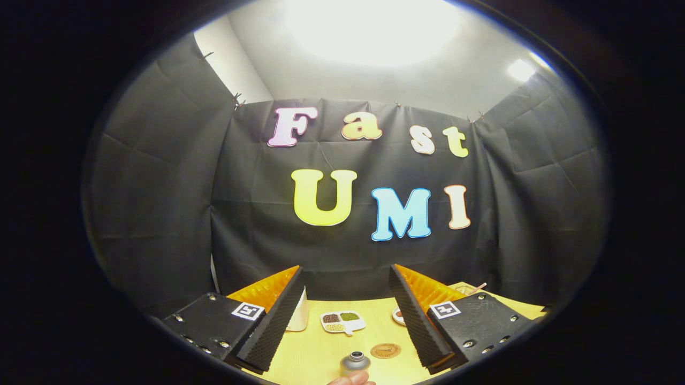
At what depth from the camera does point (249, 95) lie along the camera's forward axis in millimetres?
1170

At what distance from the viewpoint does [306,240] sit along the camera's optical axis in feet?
2.483

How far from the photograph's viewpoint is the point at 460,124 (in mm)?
1032

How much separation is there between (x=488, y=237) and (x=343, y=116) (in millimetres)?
1261

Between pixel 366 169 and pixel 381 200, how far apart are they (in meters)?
0.194

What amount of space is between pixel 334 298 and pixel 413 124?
1211mm

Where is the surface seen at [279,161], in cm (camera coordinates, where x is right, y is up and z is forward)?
(-34.2, 21.7, 81.5)

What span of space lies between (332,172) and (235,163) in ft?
1.749

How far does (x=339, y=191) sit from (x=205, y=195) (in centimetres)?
70.4

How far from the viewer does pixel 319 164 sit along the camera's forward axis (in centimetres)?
83.5

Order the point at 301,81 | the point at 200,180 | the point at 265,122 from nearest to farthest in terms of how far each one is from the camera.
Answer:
the point at 200,180 → the point at 265,122 → the point at 301,81

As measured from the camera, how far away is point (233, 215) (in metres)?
0.734

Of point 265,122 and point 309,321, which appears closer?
point 309,321

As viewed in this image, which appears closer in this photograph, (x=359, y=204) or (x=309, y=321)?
(x=309, y=321)

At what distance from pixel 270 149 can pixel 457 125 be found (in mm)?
1295

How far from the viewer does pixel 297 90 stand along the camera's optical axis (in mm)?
1544

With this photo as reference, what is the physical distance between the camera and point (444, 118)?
1020 millimetres

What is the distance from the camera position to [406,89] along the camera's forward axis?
54.76 inches

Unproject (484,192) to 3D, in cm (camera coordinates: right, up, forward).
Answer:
(90.2, 5.5, 89.9)

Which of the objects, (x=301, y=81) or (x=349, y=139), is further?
(x=301, y=81)

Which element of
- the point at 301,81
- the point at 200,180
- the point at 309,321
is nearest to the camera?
the point at 309,321

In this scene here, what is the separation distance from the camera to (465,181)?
919 mm

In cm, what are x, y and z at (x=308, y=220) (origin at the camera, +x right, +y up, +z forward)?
(-17.7, -10.6, 77.1)
